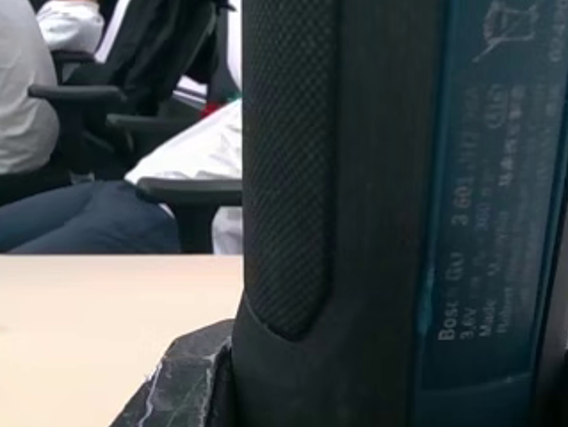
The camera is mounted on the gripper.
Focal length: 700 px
[request] How far is the spot at pixel 536,331 to the spot at pixel 561,271, in millimeters?
[reply] 6
[request] how far apart the spot at pixel 390,344 and the spot at pixel 559,187
(in millimeters)
[reply] 20
[request] Find the depth of the spot at pixel 536,331. (in millimeters)
[reply] 64
[request] Please estimate how far the spot at pixel 289,75 lies from the spot at pixel 155,406. (in millimeters)
[reply] 34
[request] depth from camera for the spot at pixel 561,271
(in millimeters)
[reply] 63
[request] Range to the spot at pixel 390,344, in millimeters?
[reply] 60
